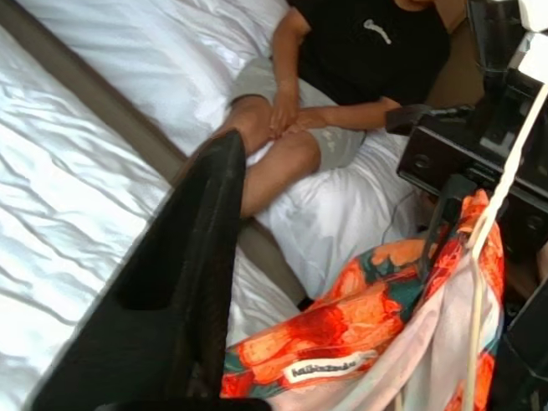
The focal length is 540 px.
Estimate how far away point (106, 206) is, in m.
0.734
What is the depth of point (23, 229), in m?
0.618
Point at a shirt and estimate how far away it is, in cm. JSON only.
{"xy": [374, 50], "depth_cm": 174.0}
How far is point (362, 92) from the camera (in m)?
1.744
